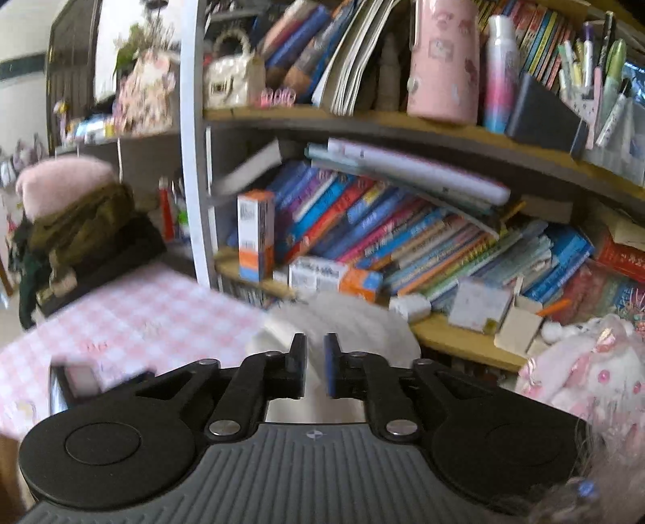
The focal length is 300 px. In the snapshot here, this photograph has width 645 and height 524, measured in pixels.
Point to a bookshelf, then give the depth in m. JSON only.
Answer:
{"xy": [403, 242], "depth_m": 0.435}

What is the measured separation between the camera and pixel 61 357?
0.347 meters

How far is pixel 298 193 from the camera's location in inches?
19.28

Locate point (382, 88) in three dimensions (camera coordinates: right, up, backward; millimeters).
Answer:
(90, 229, -325)

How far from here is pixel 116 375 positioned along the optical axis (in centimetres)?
34.2

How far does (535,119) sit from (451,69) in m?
0.103

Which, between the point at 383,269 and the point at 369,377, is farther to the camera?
the point at 383,269

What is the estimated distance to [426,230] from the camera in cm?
41.2

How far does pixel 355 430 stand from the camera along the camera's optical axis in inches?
2.20

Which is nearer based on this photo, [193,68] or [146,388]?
[146,388]

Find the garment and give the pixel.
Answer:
(347, 323)

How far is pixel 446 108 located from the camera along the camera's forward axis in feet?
0.860

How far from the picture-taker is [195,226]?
512 millimetres

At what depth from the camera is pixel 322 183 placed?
462mm

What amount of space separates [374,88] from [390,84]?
22 millimetres

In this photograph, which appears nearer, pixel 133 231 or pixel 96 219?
pixel 96 219

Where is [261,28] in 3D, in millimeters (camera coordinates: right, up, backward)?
(-76, 375, -353)

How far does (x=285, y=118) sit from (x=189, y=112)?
17.8 centimetres

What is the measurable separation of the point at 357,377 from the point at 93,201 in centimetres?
60.0
